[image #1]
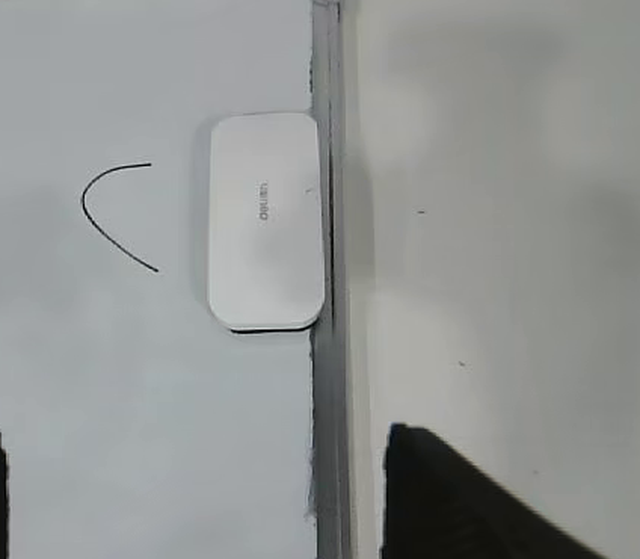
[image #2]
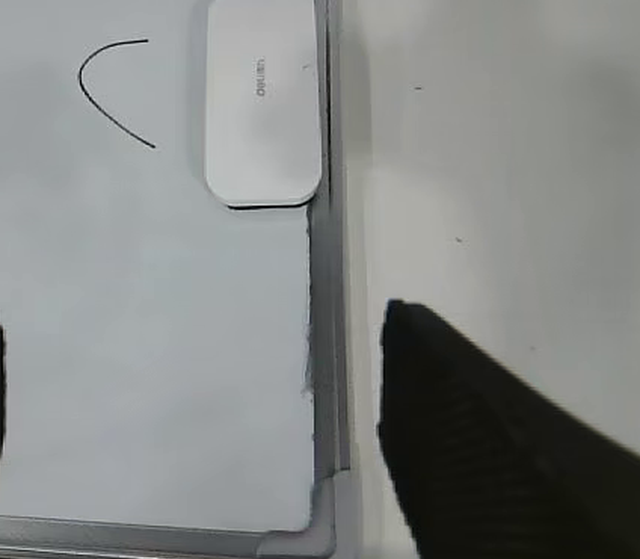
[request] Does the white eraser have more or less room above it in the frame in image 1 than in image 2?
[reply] More.
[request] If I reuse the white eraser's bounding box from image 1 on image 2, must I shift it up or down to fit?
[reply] Up.
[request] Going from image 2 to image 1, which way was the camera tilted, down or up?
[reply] Up.
